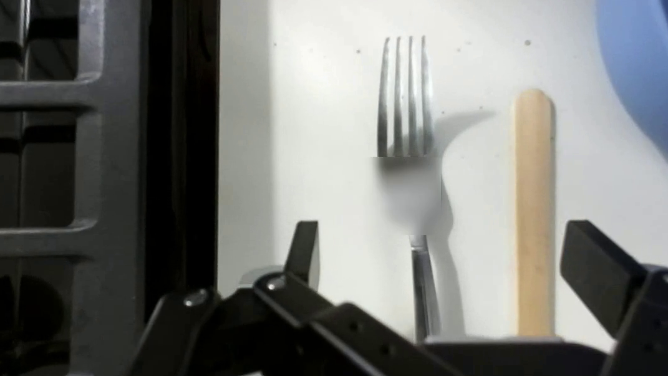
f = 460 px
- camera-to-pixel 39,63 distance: 8 in
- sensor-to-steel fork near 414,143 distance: 8 in
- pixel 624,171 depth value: 8 in
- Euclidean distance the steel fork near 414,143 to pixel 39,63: 6 in
